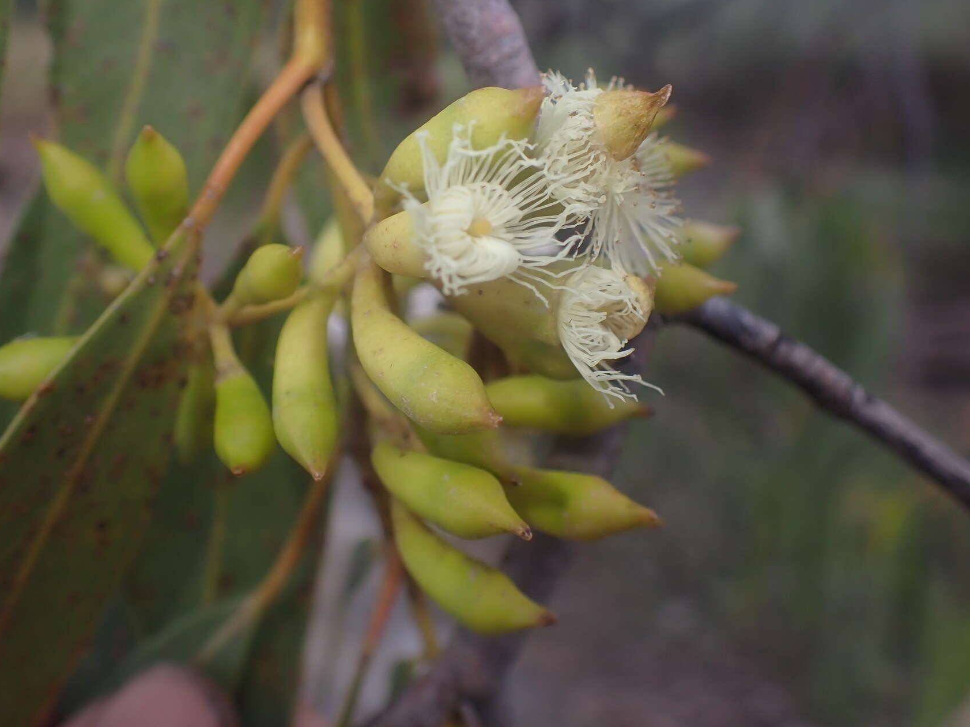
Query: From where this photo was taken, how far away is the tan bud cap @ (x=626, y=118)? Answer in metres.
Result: Looks like 0.096 metres.
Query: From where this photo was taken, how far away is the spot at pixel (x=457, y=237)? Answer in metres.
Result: Looks like 0.095 metres.
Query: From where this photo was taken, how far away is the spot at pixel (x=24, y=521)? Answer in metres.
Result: Looks like 0.115 metres.
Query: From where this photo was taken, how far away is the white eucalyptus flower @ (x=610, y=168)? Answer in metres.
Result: Looks like 0.101 metres.
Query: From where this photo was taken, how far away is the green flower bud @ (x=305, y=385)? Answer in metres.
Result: Looks like 0.102 metres.
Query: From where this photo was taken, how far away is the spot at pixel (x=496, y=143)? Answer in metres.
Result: Looks like 0.095 metres.
